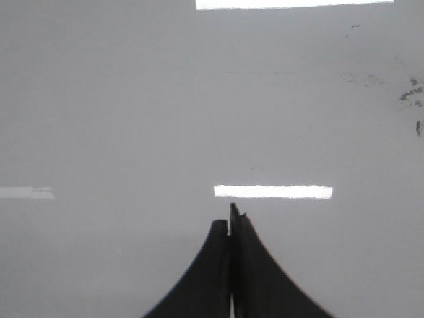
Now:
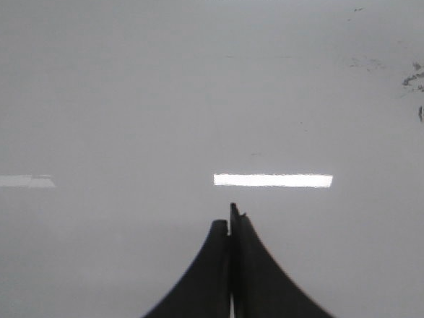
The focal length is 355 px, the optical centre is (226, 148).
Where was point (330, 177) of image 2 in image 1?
[330, 188]
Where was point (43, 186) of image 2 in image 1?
[42, 196]
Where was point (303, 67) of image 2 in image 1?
[302, 81]
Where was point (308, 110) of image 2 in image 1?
[307, 122]
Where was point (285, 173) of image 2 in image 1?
[285, 184]
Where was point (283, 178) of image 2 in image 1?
[283, 190]
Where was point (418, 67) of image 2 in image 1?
[415, 82]
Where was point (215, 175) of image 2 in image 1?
[215, 187]
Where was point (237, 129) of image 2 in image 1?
[237, 140]
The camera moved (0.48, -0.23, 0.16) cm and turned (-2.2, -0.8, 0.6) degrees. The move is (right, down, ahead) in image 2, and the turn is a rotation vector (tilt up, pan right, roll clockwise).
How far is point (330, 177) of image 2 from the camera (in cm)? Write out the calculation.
In image 1: (330, 188)
Lens distortion: small
Corrected for the turn = (330, 188) rotated by (2.2, 0.8, -0.6) degrees = (335, 173)
Parallax in x = 335 - 330 = 5 px, too small to triangulate
Depth by eye ≈ 33.0 cm
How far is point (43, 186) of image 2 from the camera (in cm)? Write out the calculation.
In image 1: (42, 196)
Lens distortion: small
Corrected for the turn = (42, 196) rotated by (2.2, 0.8, -0.6) degrees = (49, 184)
Parallax in x = 49 - 43 = 6 px, too small to triangulate
Depth by eye ≈ 34.3 cm
